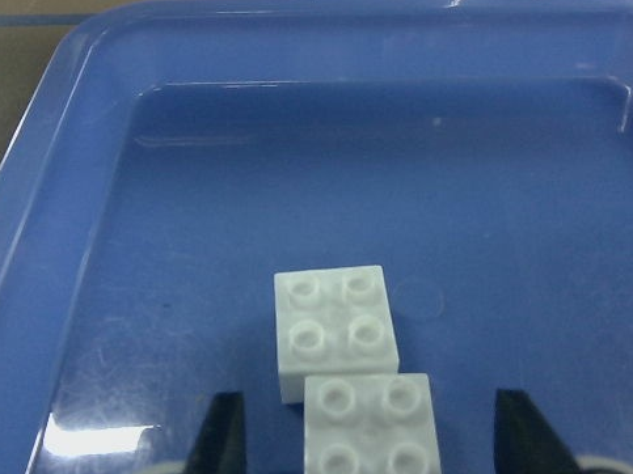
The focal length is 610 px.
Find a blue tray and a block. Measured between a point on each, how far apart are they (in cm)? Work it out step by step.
Blue tray: at (528, 152), depth ≈ 24.0 cm
Block: at (330, 312), depth ≈ 16.9 cm
Offset across the image ≈ 9.3 cm
Depth offset = 24.0 - 16.9 = 7.1 cm
Distance = sqrt(offset across the image^2 + depth offset^2) = sqrt(9.3^2 + 7.1^2) = 11.7 cm
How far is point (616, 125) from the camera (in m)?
0.25
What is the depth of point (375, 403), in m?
0.15
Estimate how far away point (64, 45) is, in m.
0.24
